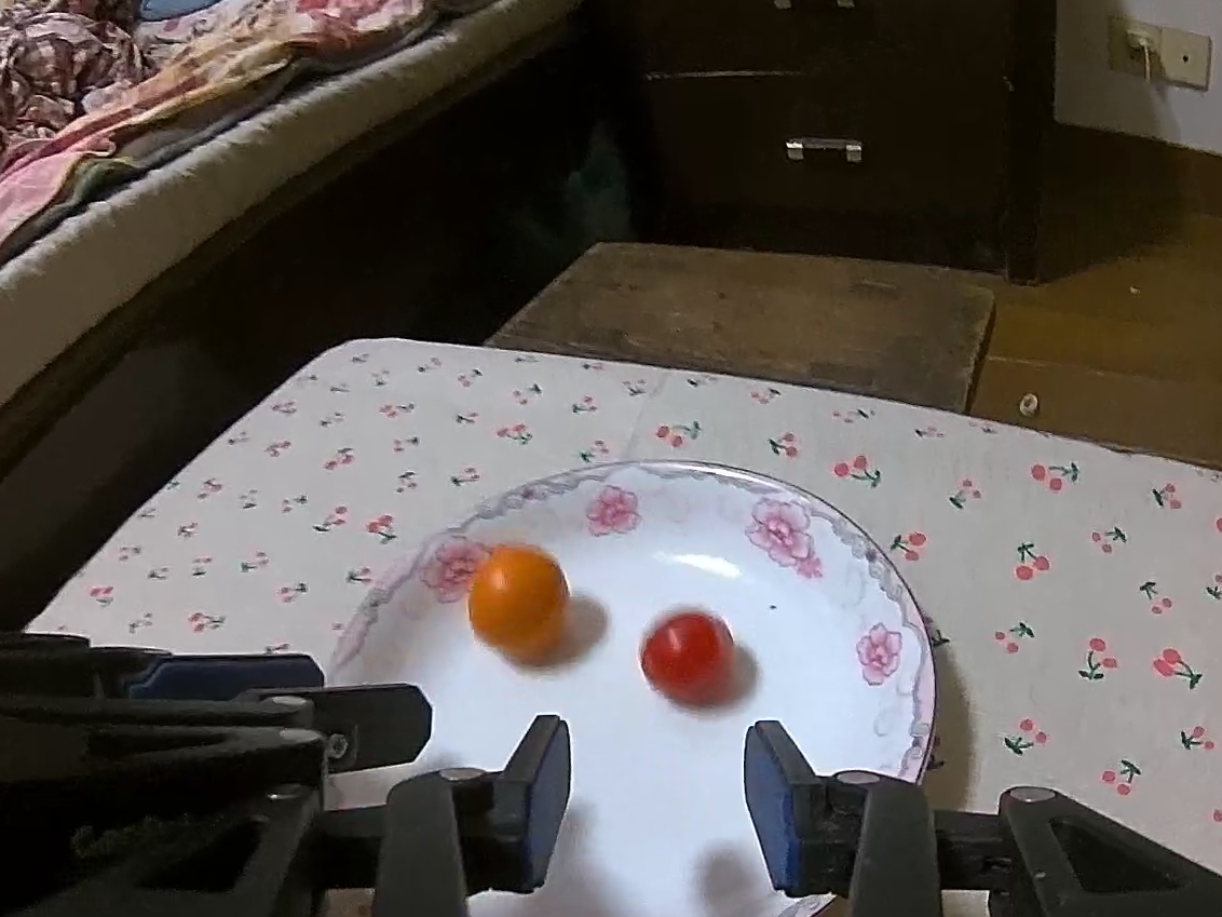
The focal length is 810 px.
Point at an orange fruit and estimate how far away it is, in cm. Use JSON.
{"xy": [517, 602], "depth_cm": 26.0}
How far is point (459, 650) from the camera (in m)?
0.276
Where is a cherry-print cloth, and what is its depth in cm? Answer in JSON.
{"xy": [1189, 650], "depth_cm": 23.6}
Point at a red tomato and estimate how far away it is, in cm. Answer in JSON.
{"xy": [686, 656], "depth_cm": 24.1}
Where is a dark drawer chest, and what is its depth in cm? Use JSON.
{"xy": [836, 70], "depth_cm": 82.1}
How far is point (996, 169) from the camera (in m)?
0.837
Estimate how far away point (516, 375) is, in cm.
41.4
